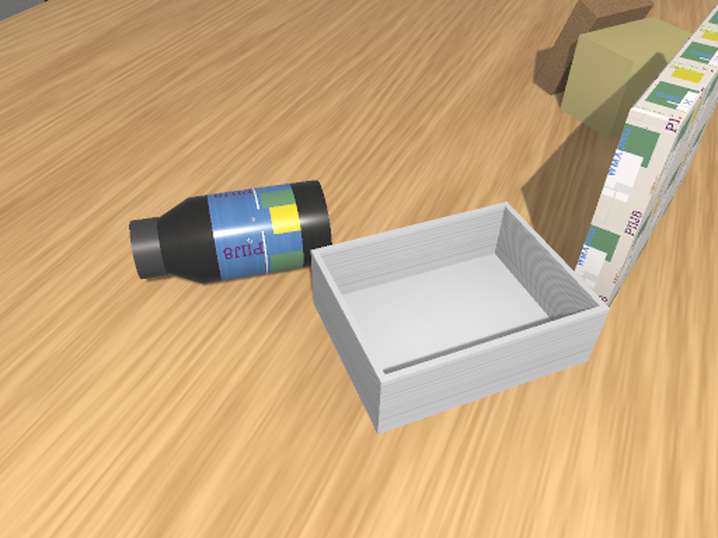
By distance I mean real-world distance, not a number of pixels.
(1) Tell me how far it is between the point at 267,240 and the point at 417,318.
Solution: About 8 centimeters.
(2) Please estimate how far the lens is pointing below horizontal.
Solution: About 43°.
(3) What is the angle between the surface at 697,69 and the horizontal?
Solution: About 0°.
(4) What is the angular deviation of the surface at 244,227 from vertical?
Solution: About 46°.
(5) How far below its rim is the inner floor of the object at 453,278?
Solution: About 3 centimeters.
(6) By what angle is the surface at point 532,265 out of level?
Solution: About 90°.
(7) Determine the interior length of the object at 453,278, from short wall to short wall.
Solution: About 10 centimeters.
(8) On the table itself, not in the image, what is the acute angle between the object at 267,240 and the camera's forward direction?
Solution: About 74°.
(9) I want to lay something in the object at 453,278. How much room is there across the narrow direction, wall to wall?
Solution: About 8 centimeters.
